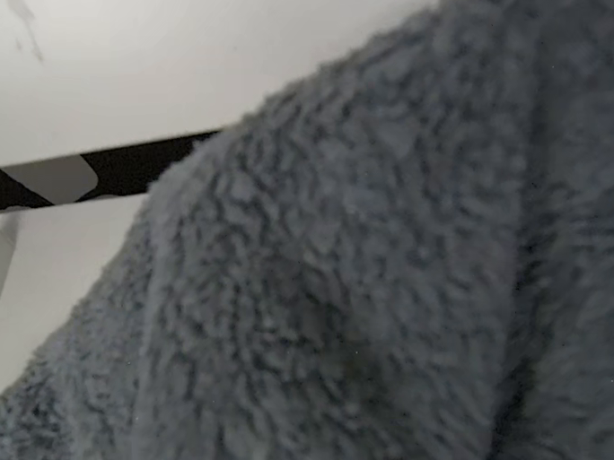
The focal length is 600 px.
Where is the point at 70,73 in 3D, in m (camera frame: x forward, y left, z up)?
(0.119, 0.047, 0.028)

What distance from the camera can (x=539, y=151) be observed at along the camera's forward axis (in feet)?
0.245

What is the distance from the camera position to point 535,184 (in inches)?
2.93

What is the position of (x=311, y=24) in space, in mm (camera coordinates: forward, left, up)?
(108, 0, 32)

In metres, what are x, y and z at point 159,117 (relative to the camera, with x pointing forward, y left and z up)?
(0.126, 0.031, 0.021)

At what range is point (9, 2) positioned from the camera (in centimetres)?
10.7

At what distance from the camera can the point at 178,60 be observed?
11.5 cm

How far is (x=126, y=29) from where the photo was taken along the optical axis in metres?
0.111

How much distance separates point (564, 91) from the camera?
76mm

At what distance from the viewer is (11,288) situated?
0.493ft

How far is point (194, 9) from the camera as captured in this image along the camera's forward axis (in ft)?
0.351

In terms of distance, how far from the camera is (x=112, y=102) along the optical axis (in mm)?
125
